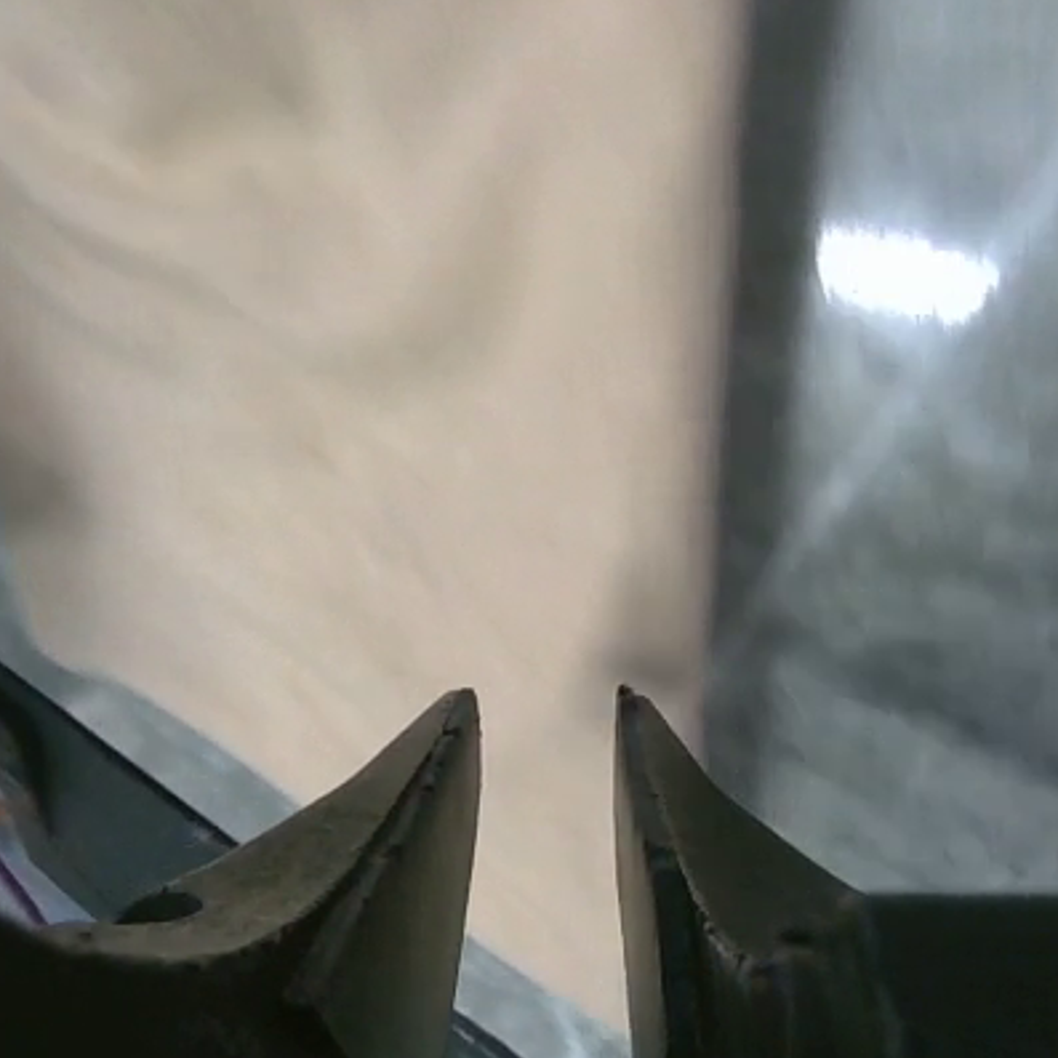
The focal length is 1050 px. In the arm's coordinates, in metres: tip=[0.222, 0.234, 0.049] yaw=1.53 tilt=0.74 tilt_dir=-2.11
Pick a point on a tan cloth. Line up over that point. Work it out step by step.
Tan cloth: pixel (326, 251)
Spot straight below the gripper: (683, 612)
Gap right in the image ≈ -0.076 m
Gap up in the image ≈ 0.048 m
Image right, in the arm's axes = (cos(yaw), sin(yaw)) = (cos(1.53), sin(1.53)) = (0.041, 0.999)
Image up, in the arm's axes = (-sin(yaw), cos(yaw)) = (-0.999, 0.041)
Move = gap right × image right + gap up × image up = -0.076 × (0.041, 0.999) + 0.048 × (-0.999, 0.041) = (-0.051, -0.074) m
New position = tip + move = (0.222, 0.234) + (-0.051, -0.074) = (0.171, 0.160) m
Length of the move = √((-0.051)² + (-0.074)²) = 0.090 m
Lined up to begin with (within 0.02 m)? 0.090 ≥ 0.02, so no
